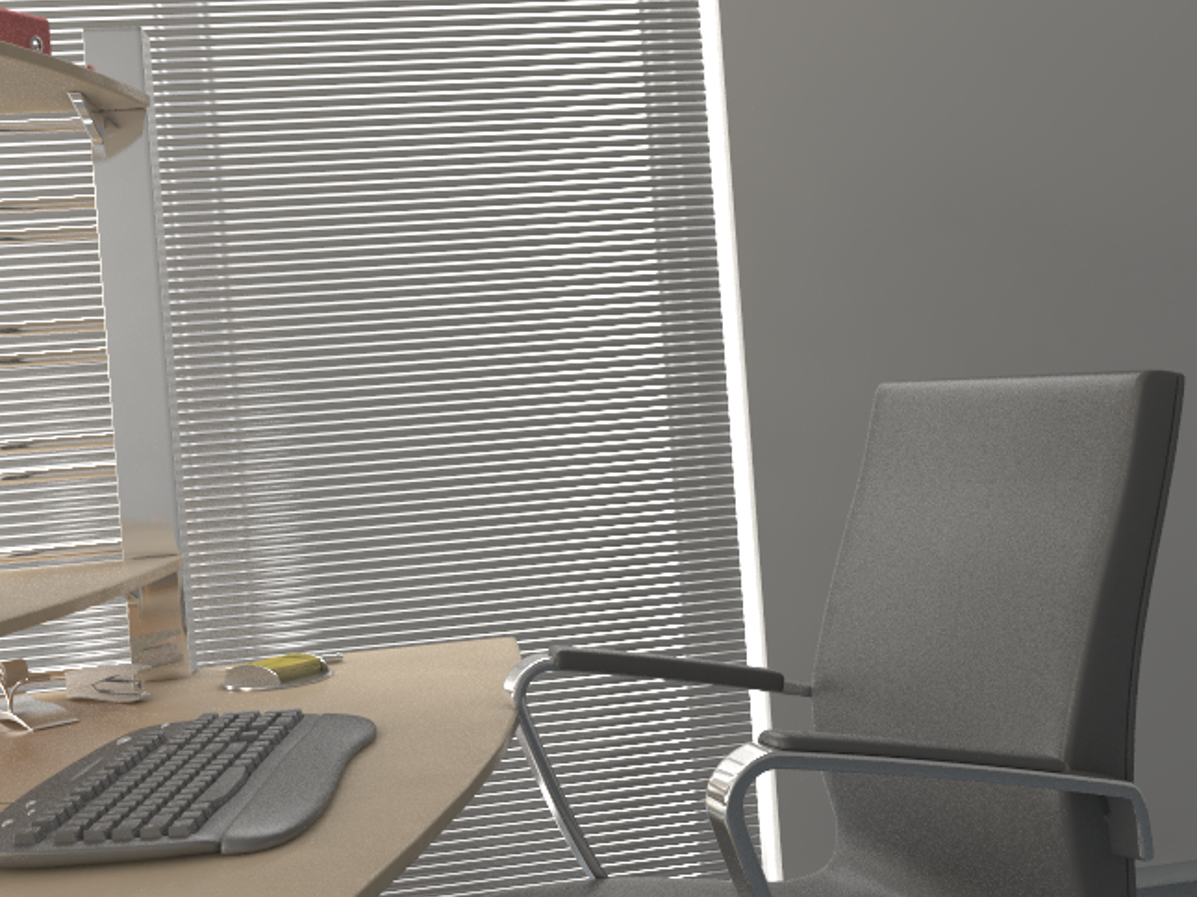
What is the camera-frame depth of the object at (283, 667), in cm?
211.0
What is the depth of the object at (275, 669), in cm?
202.8
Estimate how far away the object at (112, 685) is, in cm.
197.6
